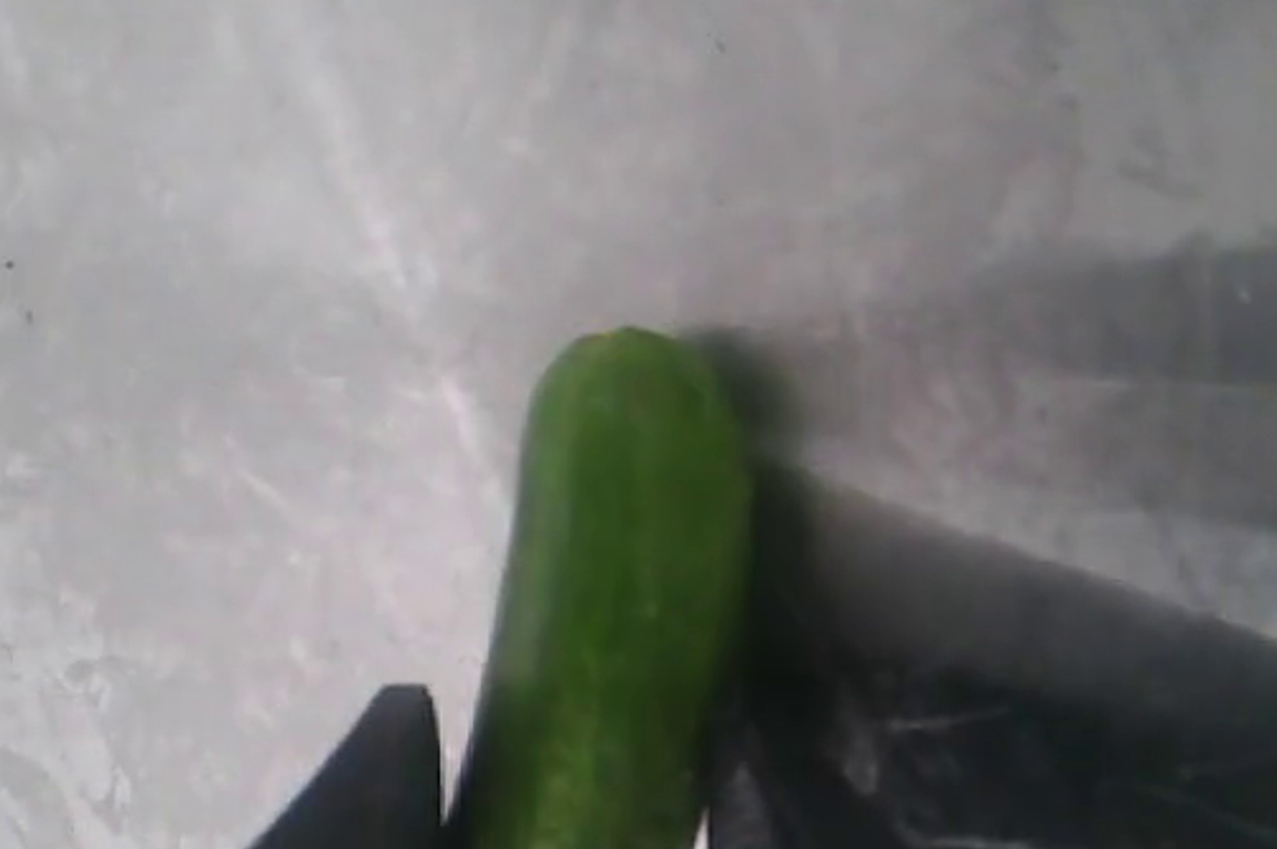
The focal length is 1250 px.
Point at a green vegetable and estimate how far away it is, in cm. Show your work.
Location: (591, 728)
Edges: (478, 710), (706, 753)
Span in the image = √((706 − 478)² + (753 − 710)²) = 232 px
Real span ≈ 2.0 cm
Depth = focal length × real span ÷ span in the image = 1250 × 2.0 ÷ 232 = 10.8 cm
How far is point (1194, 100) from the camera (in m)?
0.103
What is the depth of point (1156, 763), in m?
0.104
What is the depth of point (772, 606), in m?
0.122
